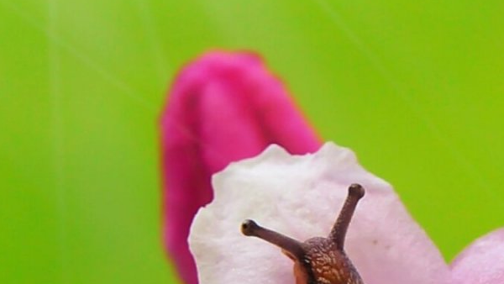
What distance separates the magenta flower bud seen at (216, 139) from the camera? 114 mm
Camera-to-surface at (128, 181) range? 118 mm
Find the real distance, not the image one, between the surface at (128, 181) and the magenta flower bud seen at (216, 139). 8 mm
